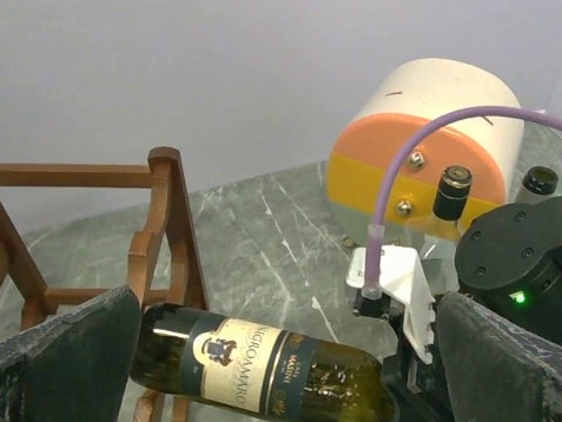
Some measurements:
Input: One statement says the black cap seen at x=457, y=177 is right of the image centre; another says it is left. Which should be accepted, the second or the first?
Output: the first
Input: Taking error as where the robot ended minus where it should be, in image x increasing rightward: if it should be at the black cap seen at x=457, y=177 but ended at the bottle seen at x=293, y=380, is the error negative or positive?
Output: negative
